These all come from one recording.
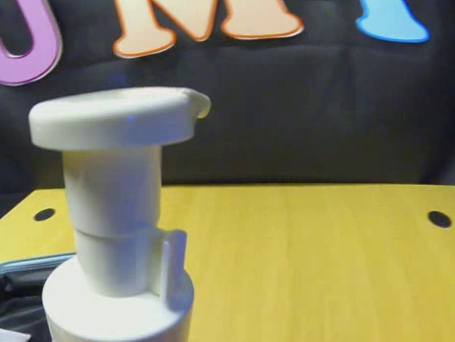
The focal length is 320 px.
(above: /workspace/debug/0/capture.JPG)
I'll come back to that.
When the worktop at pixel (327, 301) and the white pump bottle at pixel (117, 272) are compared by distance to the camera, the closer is the white pump bottle.
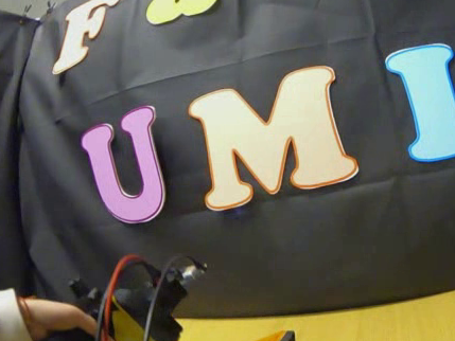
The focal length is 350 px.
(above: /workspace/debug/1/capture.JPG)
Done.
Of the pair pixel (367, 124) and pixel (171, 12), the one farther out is pixel (171, 12).
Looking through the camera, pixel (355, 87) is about 73.6 cm away.
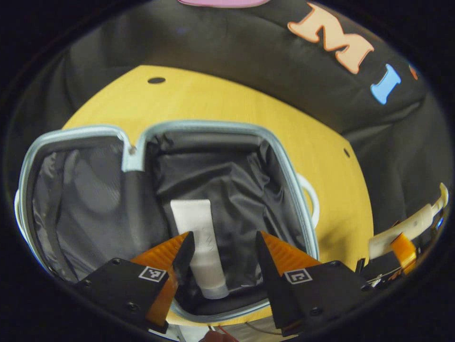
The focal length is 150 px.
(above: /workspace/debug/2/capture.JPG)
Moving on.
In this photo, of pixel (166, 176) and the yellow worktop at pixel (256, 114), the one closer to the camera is pixel (166, 176).
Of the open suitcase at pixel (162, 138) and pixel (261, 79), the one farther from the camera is pixel (261, 79).
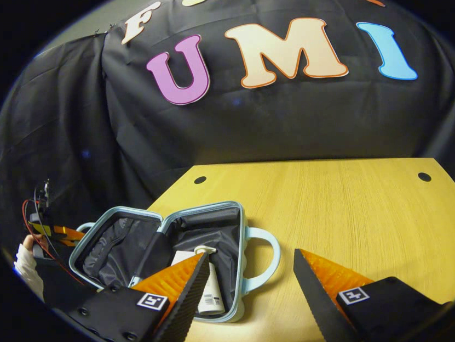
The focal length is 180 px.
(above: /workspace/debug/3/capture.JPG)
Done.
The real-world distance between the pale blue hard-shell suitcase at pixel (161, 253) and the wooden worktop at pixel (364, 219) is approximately 50.4 cm.
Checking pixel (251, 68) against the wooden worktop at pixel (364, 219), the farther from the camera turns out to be pixel (251, 68).
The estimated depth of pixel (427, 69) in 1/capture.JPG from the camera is 66.6 cm.
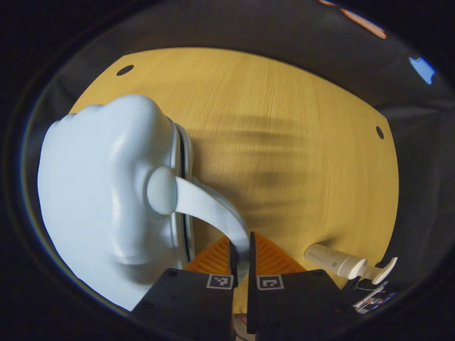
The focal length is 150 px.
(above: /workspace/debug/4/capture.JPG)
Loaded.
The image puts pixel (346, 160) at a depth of 27.1 cm.
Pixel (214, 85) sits 27.2 cm from the camera.
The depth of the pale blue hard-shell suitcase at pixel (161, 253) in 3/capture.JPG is 36.5 cm.
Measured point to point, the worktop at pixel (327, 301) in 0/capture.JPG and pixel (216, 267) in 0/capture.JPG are 18.4 cm apart.
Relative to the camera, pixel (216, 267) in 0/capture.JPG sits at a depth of 46.9 cm.
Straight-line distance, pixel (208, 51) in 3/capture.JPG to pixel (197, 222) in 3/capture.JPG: 67.9 cm.
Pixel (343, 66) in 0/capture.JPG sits 60.1 cm from the camera.
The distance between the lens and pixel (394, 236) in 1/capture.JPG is 68.6 cm.
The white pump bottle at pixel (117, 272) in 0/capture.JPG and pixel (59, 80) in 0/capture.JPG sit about 69.6 cm from each other.
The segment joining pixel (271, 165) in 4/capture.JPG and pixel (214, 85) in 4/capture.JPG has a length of 22.1 cm.
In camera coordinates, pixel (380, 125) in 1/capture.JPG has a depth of 70.5 cm.
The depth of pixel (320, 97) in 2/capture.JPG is 45.0 cm.
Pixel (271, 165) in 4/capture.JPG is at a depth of 24.7 cm.
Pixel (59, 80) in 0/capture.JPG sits 61.6 cm from the camera.
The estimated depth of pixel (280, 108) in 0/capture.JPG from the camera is 65.1 cm.
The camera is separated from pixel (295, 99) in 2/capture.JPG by 49.5 cm.
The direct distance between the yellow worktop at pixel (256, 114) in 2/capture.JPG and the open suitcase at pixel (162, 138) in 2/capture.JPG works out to 31.2 cm.
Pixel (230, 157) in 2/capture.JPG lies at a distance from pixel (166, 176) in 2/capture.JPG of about 11.8 cm.
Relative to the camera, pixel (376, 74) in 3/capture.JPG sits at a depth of 34.3 cm.
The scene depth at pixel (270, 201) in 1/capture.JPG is 79.1 cm.
